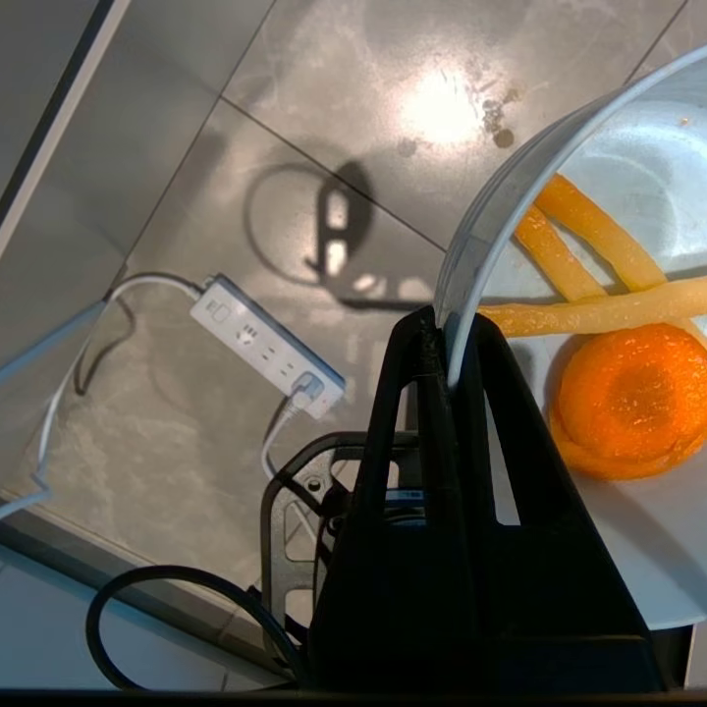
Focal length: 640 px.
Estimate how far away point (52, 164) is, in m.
0.349
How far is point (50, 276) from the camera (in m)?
0.469
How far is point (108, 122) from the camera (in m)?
0.390
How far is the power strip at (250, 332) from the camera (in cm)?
78.7
